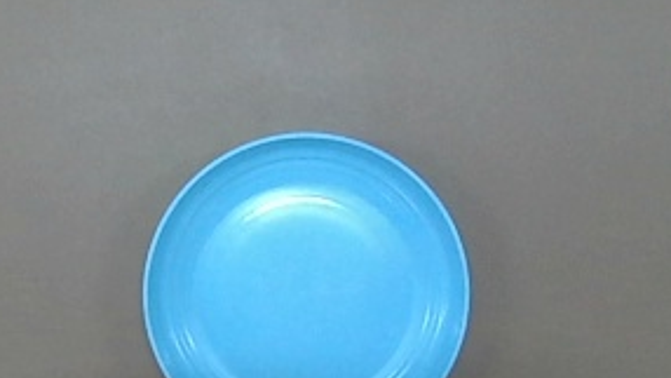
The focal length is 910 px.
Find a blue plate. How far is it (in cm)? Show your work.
Position in the image: (303, 264)
Edge pixels: (144, 294), (468, 294)
Size in pixels = 468 − 144 = 324 px
Physical size ≈ 19.6 cm
Depth = focal length × physical size ÷ size in pixels = 910 × 19.6 ÷ 324 = 55.0 cm
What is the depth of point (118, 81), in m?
0.573
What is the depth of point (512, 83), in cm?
56.5
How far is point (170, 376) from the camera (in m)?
0.556
